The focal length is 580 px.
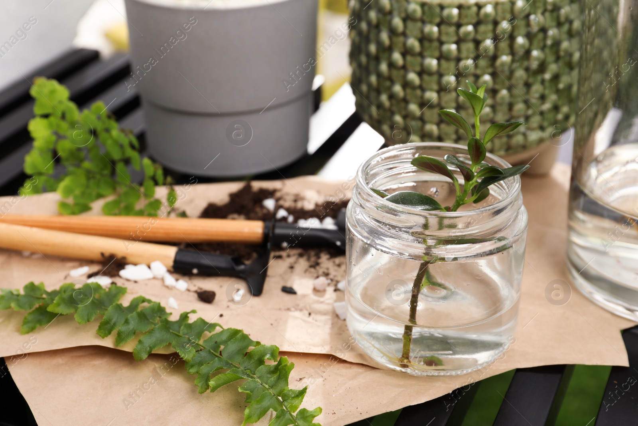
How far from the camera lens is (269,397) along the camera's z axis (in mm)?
315

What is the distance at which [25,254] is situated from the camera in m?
0.47

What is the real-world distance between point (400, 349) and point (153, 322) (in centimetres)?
16

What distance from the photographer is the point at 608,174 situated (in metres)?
0.43

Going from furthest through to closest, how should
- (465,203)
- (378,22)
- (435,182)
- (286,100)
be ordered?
(286,100), (378,22), (435,182), (465,203)

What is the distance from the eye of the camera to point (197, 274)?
45 cm

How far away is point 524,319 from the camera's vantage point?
410 millimetres

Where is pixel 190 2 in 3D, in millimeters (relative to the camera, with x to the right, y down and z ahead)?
(-110, -181, 502)

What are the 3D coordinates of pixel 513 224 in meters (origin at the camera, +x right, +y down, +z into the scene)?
(0.12, 0.01, 0.36)

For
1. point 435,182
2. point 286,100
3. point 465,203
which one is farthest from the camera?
point 286,100

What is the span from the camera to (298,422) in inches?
12.1

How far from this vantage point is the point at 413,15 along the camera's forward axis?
457 millimetres

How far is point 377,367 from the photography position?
37 cm

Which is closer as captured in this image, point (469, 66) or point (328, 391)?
point (328, 391)

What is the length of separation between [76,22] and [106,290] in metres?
0.60

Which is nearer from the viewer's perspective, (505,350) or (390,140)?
(505,350)

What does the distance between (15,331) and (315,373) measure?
0.20 metres

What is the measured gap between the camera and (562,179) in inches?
22.7

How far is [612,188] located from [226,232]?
0.30 meters

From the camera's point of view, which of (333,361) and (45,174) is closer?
(333,361)

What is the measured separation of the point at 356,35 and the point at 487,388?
0.32 meters

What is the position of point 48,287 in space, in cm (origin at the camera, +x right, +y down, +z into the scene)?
(-20, 6, 43)

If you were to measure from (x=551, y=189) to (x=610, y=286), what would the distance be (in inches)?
6.6
